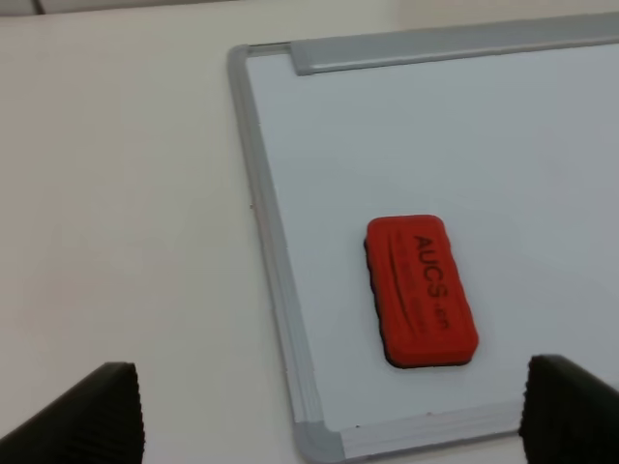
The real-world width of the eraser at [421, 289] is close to 60mm.
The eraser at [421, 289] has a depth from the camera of 393mm.
